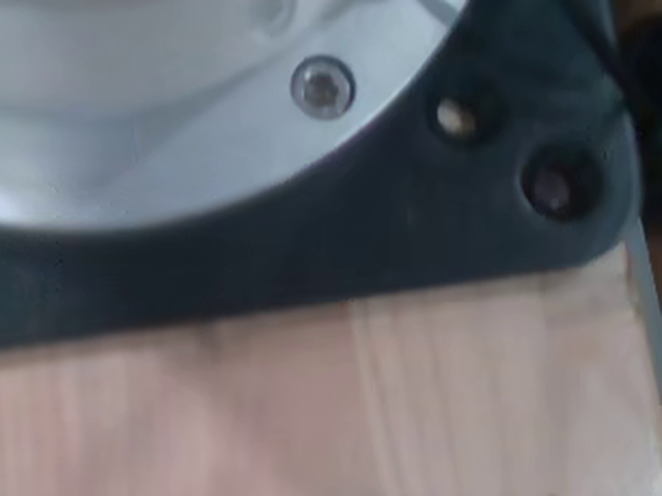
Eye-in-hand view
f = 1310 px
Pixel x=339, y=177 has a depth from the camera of 17 centimetres.
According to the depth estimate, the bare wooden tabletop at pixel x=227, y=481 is 18 centimetres from the camera.
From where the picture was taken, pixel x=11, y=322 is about 18 centimetres away.
